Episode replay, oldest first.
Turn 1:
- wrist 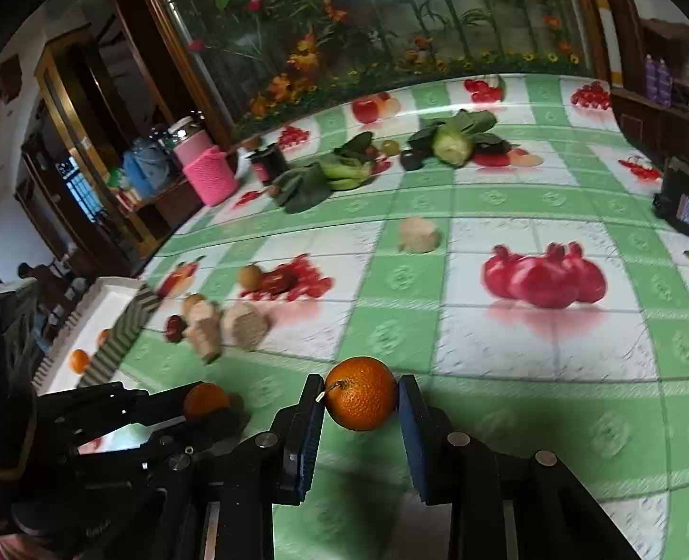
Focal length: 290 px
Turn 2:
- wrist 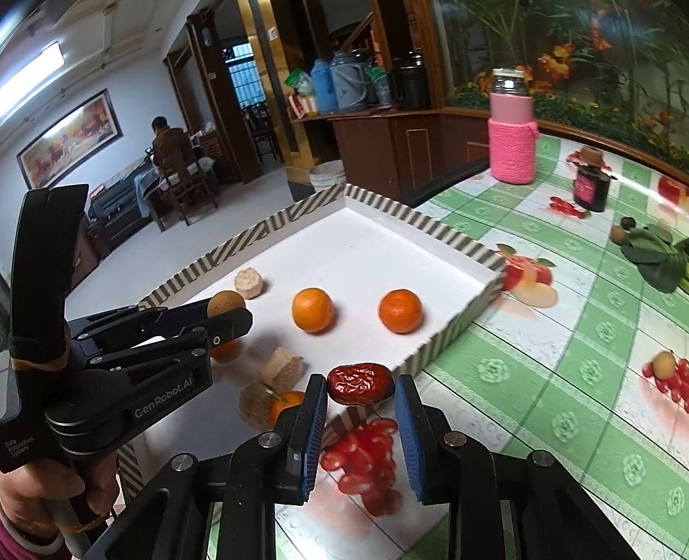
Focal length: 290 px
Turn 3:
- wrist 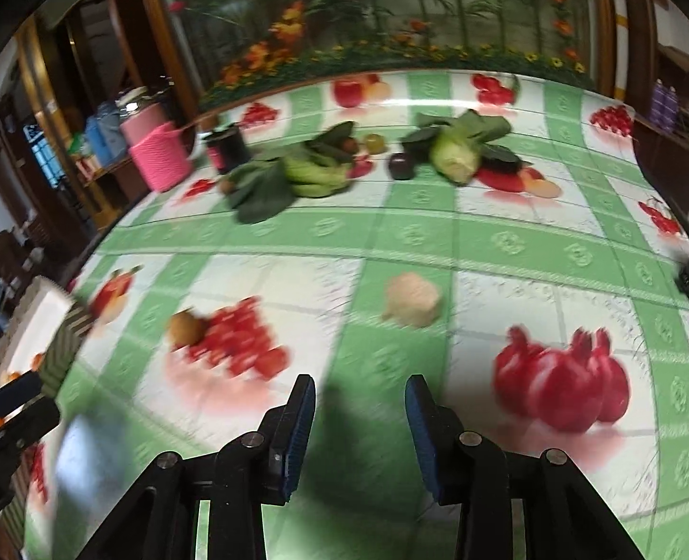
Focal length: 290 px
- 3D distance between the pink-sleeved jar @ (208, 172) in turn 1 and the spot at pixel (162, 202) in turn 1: 132.3 cm.
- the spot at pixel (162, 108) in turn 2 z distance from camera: 343.4 cm.
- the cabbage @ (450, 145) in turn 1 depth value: 28.5 cm.
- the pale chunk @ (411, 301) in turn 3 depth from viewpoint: 14.3 cm.
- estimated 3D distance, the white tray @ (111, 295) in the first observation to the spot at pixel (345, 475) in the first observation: 50.1 cm.
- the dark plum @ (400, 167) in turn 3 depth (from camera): 25.2 cm.
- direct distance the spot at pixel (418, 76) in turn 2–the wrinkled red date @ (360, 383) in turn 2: 145.1 cm.
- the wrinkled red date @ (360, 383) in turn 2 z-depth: 11.3 cm.
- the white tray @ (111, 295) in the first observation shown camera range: 39.5 cm.
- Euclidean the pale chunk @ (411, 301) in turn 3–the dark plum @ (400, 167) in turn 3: 15.9 cm.
